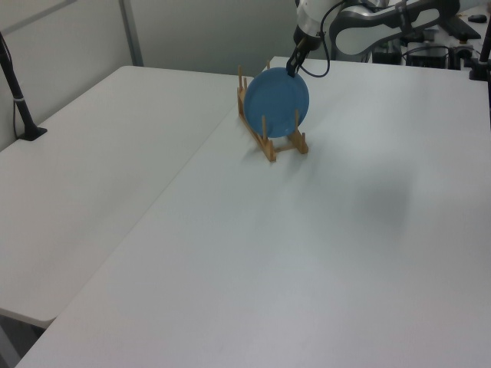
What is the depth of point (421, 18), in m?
0.911
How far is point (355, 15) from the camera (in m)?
0.967
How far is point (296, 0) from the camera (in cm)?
114.0
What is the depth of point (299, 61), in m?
1.229
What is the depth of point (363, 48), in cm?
99.0
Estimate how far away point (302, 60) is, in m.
1.217
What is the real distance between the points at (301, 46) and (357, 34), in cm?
21.9
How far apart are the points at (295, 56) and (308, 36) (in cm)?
6.9
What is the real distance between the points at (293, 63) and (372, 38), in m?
0.260
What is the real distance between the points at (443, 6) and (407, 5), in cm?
6.6
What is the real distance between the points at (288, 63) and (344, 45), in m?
0.221
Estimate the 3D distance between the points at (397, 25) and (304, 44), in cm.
27.1
